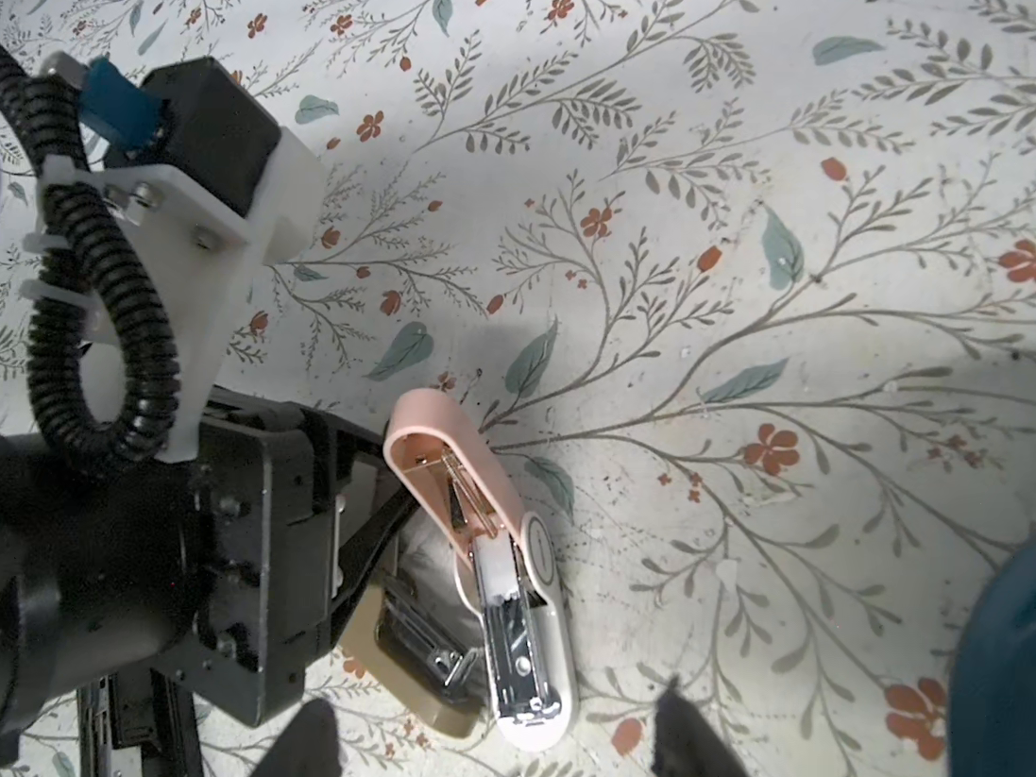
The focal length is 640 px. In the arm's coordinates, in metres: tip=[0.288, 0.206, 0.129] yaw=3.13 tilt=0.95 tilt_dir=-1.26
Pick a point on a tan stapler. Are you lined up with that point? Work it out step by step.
Tan stapler: at (441, 707)
Going straight down, the gripper lands at: (650, 701)
Offset right in the image ≈ -0.065 m
Offset up in the image ≈ -0.002 m
Image right, in the arm's axes = (cos(yaw), sin(yaw)) = (cos(3.13), sin(3.13)) = (-1.000, 0.012)
Image up, in the arm's axes = (-sin(yaw), cos(yaw)) = (-0.012, -1.000)
Move = offset right × image right + offset up × image up = -0.065 × (-1.000, 0.012) + (-0.002) × (-0.012, -1.000) = (0.065, 0.001) m
New position = tip + move = (0.288, 0.206) + (0.065, 0.001) = (0.353, 0.207) m
Length of the move = √(0.065² + 0.001²) = 0.065 m
Lined up (within 0.02 m)? 0.065 ≥ 0.02, so no
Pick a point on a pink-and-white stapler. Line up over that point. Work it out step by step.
Pink-and-white stapler: at (523, 645)
Going straight down, the gripper lands at: (650, 701)
Offset right in the image ≈ -0.034 m
Offset up in the image ≈ 0.016 m
Image right, in the arm's axes = (cos(yaw), sin(yaw)) = (cos(3.13), sin(3.13)) = (-1.000, 0.012)
Image up, in the arm's axes = (-sin(yaw), cos(yaw)) = (-0.012, -1.000)
Move = offset right × image right + offset up × image up = -0.034 × (-1.000, 0.012) + 0.016 × (-0.012, -1.000) = (0.034, -0.016) m
New position = tip + move = (0.288, 0.206) + (0.034, -0.016) = (0.322, 0.190) m
Length of the move = √(0.034² + (-0.016)²) = 0.038 m
Already lined up (within 0.02 m)? 0.038 ≥ 0.02, so no
